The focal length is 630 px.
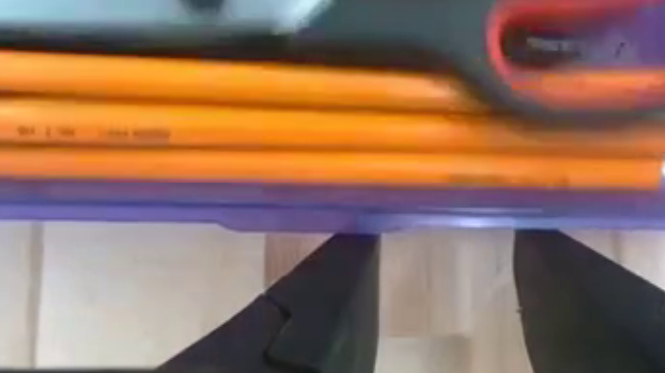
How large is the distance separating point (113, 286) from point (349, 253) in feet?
0.211

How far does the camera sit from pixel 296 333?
2.67 inches

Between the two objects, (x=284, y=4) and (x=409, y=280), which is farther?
(x=409, y=280)

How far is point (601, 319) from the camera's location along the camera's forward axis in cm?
7.1

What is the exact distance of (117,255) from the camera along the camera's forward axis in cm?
13.4

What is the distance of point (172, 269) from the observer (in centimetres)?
13.4

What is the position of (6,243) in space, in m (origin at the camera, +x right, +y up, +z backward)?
(-0.065, -0.011, -0.134)

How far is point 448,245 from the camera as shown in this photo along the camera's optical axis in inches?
5.38

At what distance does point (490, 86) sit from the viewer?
93 millimetres

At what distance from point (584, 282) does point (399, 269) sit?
6.0 cm

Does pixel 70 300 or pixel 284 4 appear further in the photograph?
pixel 70 300

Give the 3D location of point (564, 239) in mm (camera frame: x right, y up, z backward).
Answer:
(35, -8, -93)

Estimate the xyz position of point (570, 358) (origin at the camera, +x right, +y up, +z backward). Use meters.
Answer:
(0.031, -0.022, -0.081)

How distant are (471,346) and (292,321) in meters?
0.076

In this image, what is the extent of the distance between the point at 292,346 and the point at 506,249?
0.083 m

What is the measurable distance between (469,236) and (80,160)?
0.262 feet

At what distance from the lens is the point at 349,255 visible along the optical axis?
0.089 meters

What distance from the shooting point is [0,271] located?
133mm

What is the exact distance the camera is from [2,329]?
13.2cm

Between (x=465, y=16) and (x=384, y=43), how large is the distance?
1.3 centimetres

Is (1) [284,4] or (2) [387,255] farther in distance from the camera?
(2) [387,255]
